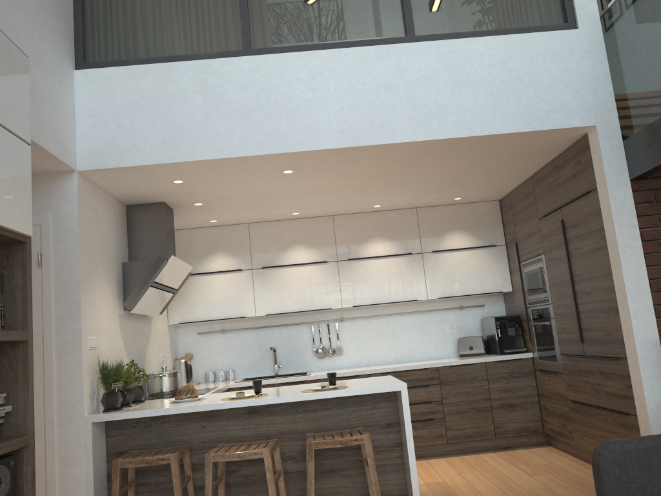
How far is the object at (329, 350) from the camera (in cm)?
591.6
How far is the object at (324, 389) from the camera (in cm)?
369.9
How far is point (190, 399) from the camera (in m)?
3.860
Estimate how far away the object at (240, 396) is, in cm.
367.4
